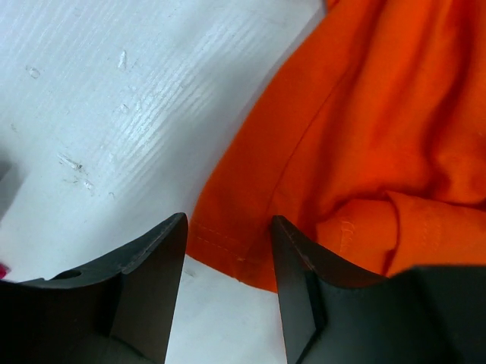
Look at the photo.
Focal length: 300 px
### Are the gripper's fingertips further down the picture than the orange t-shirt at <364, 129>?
Yes

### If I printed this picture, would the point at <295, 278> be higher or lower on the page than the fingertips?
Lower

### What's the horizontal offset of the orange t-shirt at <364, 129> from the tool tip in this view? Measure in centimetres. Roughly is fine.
Right by 6 cm

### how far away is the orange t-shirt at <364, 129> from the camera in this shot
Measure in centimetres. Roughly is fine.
13 cm

